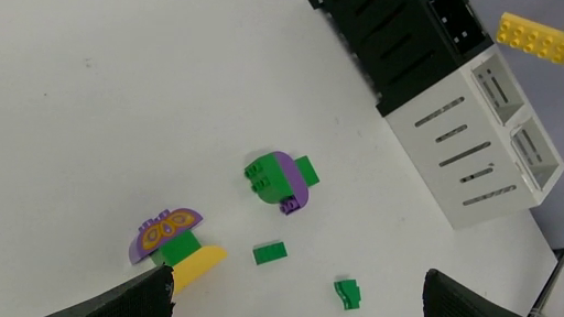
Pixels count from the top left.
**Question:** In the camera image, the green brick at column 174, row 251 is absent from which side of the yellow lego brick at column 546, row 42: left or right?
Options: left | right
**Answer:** right

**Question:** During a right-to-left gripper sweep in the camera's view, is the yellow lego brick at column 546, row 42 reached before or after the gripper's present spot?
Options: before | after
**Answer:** before

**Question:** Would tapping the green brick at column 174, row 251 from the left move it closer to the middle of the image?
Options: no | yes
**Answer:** yes

